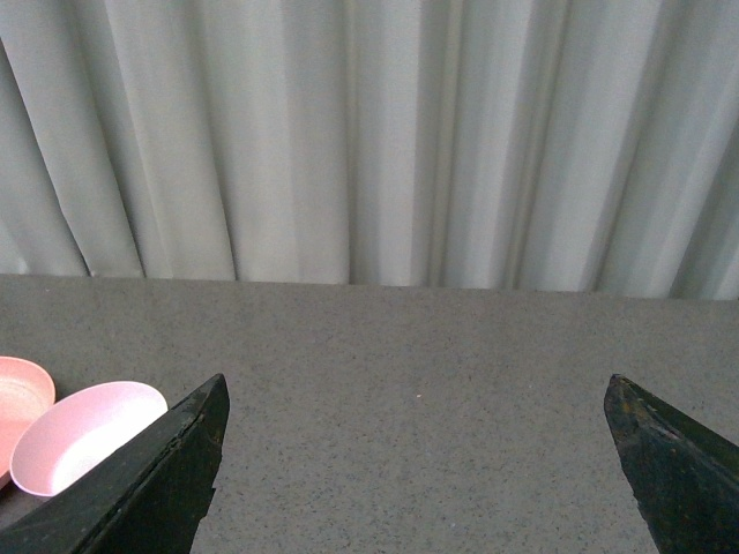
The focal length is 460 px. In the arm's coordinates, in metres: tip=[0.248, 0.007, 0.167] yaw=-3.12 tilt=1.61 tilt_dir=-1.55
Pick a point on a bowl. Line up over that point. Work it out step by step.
Bowl: pixel (81, 433)
Spot straight below the gripper: below the image
Offset right in the image ≈ -0.286 m
Offset up in the image ≈ 0.236 m
Image right, in the arm's axes = (cos(yaw), sin(yaw)) = (cos(-3.12), sin(-3.12)) = (-1.000, -0.022)
Image up, in the arm's axes = (-sin(yaw), cos(yaw)) = (0.022, -1.000)
Move = offset right × image right + offset up × image up = -0.286 × (-1.000, -0.022) + 0.236 × (0.022, -1.000) = (0.291, -0.230) m
Goal = tip + move = (0.248, 0.007) + (0.291, -0.230) = (0.539, -0.223) m
Distance to move = √(0.291² + (-0.230)²) = 0.371 m
Lined up to begin with (within 0.02 m)? 0.371 ≥ 0.02, so no
